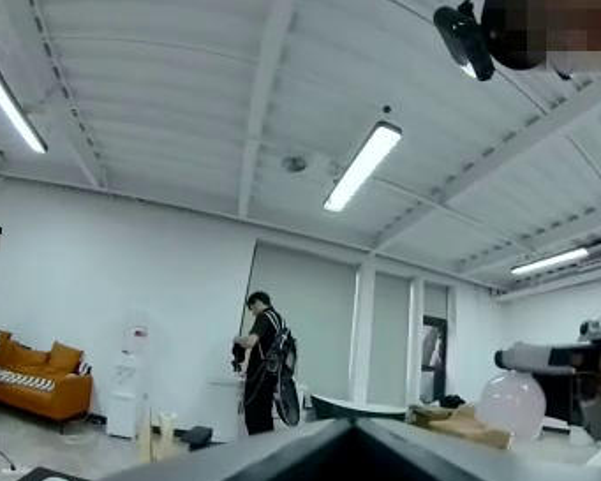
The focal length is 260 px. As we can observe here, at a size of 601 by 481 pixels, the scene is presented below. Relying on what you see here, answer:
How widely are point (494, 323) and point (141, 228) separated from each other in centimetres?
606.4

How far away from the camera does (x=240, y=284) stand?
335.4 cm

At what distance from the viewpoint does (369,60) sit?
5.211 ft

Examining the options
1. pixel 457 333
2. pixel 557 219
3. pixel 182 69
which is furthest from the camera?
pixel 457 333

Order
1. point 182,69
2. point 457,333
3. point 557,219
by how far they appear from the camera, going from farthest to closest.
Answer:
point 457,333 > point 557,219 > point 182,69

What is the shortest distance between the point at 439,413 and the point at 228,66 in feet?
13.152

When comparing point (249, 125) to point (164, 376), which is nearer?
point (249, 125)

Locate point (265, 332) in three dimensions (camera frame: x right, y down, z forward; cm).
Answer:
(-31.6, 76.9, 219.0)

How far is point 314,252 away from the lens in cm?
381.5

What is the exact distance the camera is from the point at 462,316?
4011 mm

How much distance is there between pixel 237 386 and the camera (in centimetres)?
236.8

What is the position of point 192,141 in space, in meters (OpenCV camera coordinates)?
(-1.050, -0.972, 2.583)

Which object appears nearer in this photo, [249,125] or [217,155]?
[249,125]

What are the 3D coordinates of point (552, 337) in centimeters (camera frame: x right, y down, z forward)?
(425.2, 149.4, 307.6)

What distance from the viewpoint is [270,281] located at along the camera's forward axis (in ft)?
11.629

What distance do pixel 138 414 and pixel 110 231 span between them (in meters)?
2.165

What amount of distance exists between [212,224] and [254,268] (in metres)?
0.797

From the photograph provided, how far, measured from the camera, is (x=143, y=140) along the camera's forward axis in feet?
8.535

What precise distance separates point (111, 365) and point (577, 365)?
362.8 cm

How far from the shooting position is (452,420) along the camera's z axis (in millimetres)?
2178

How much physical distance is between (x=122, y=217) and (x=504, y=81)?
13.392 feet

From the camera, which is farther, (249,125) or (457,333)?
(457,333)

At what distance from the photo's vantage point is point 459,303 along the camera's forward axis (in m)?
4.085
